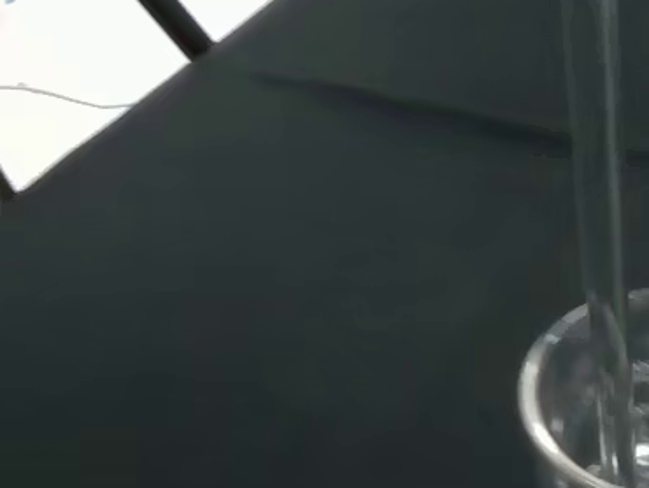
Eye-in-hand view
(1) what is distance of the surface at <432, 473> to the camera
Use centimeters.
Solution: It's about 35.9 centimeters away.
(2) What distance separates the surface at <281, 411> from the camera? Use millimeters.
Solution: Roughly 396 millimeters from the viewpoint.
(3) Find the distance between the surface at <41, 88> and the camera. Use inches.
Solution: Roughly 84.5 inches.
